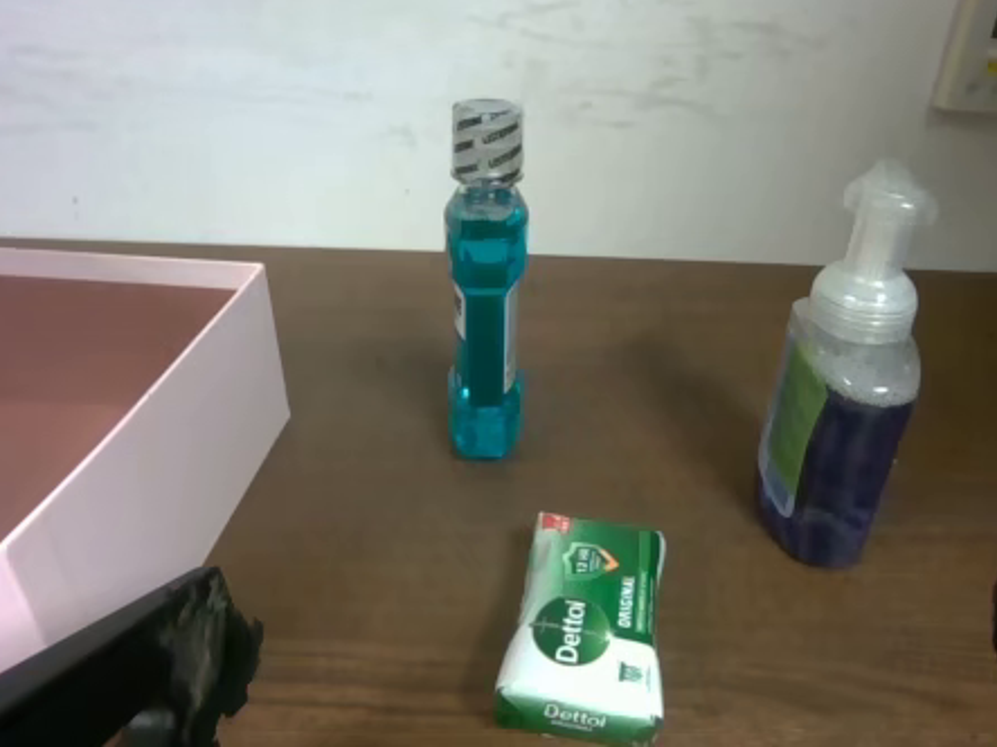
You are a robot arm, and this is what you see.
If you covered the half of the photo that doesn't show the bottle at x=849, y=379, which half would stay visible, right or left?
right
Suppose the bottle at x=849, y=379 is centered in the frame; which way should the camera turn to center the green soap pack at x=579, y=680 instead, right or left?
left
